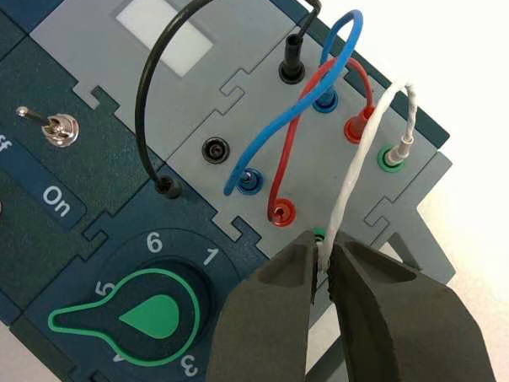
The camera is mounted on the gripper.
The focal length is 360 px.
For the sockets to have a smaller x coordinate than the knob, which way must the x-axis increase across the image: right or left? left
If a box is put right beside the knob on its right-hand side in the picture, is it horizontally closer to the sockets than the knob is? yes
